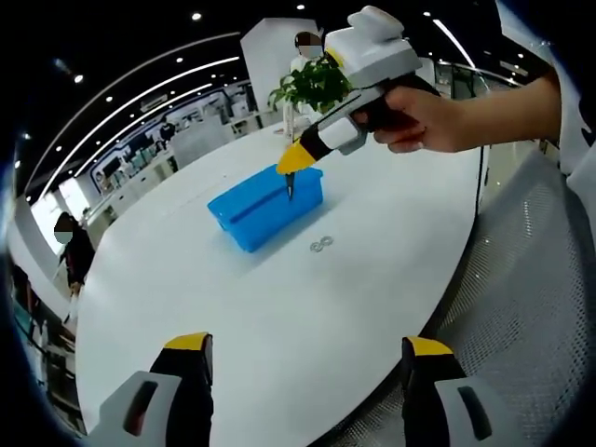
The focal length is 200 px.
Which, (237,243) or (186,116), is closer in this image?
(237,243)

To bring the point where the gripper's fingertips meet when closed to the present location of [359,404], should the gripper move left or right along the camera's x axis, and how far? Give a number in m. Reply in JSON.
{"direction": "right", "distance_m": 0.039}

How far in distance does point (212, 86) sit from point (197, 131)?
164.75 inches

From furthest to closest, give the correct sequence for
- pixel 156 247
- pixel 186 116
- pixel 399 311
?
pixel 186 116 > pixel 156 247 > pixel 399 311

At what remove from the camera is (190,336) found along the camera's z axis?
8.6 cm

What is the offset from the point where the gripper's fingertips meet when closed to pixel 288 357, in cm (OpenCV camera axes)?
(-2.3, 5.1, 4.7)

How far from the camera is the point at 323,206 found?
31.9 centimetres

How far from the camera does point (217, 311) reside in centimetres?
21.1

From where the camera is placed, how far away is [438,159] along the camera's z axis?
38.8cm

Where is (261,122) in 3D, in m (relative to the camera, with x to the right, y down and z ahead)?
(-0.931, -2.309, 3.245)

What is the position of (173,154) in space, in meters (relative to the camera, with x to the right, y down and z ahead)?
(-1.101, -0.708, 1.204)

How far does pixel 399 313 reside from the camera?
17.1cm

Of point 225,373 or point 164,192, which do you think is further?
point 164,192

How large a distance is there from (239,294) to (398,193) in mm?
294

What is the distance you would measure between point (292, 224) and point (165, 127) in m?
5.691

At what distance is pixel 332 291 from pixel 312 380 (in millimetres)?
97

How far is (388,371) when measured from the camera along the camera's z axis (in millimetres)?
134

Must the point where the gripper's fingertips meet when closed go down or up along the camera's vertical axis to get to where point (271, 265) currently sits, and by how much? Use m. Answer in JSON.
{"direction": "up", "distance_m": 0.026}

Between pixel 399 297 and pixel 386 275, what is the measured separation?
3.2cm

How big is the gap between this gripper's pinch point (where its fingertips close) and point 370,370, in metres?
0.078

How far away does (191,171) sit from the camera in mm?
725

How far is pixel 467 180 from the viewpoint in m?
0.307

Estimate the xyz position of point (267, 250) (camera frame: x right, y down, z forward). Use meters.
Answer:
(-0.057, 0.014, 0.269)

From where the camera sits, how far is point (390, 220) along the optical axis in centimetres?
26.6

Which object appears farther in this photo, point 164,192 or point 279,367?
point 164,192

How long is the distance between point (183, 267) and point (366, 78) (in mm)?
354

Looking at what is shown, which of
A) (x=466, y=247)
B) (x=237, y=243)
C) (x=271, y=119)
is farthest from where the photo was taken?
(x=271, y=119)
